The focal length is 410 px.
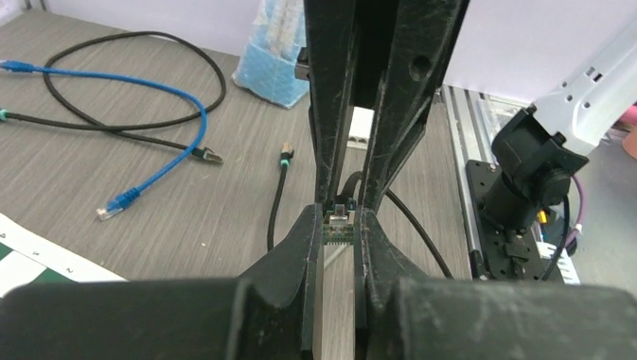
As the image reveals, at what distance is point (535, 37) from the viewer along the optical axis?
0.65m

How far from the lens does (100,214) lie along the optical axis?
0.42 meters

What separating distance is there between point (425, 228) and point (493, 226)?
0.09 m

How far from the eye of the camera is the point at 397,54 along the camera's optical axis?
153mm

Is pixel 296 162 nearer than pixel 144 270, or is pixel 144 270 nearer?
pixel 144 270

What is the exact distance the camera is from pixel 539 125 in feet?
1.34

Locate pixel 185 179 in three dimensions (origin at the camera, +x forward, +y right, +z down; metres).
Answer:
(0.484, -0.153, -0.002)

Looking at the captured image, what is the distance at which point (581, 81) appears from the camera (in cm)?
37.0

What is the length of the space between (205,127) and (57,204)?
0.593 ft

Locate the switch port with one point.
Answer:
(340, 230)

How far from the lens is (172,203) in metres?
0.46

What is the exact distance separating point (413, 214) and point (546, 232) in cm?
17.7

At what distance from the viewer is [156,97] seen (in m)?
0.58

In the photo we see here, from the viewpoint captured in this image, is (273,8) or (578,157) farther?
(273,8)

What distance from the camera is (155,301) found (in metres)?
0.04

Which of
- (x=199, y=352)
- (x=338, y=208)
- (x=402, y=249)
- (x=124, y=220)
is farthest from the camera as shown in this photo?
(x=402, y=249)

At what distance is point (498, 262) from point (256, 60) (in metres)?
0.42

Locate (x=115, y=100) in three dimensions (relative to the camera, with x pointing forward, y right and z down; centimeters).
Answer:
(56.0, -27.1, -10.7)
